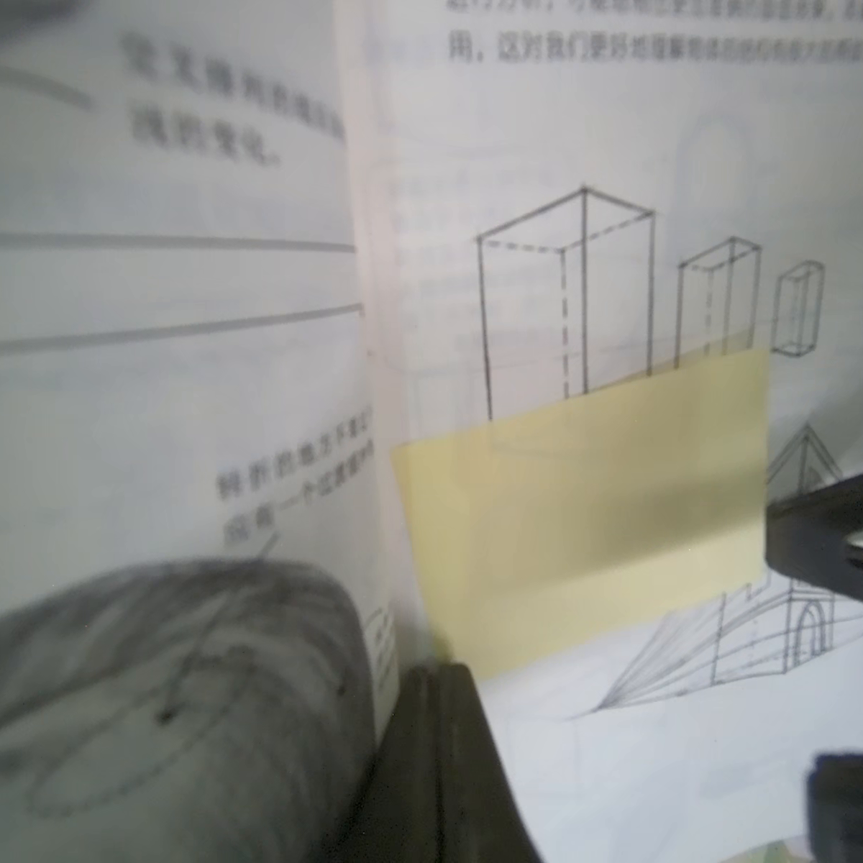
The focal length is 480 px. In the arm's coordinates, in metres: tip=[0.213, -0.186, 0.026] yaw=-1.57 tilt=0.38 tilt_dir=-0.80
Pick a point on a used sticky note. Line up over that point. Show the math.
Used sticky note: pixel (579, 508)
Going straight down, the gripper lands at: (433, 676)
Offset right in the image ≈ 0.030 m
Offset up in the image ≈ 0.033 m
Image right, in the arm's axes = (cos(yaw), sin(yaw)) = (cos(-1.57), sin(-1.57)) = (0.001, -1.000)
Image up, in the arm's axes = (-sin(yaw), cos(yaw)) = (1.000, 0.001)
Move = offset right · image right + offset up · image up = 0.030 · (0.001, -1.000) + 0.033 · (1.000, 0.001) = (0.033, -0.030) m
New position = tip + move = (0.213, -0.186) + (0.033, -0.030) = (0.246, -0.216) m
Distance to move = √(0.033² + (-0.030)²) = 0.045 m
Lined up before the move (within 0.02 m)? 0.045 ≥ 0.02, so no
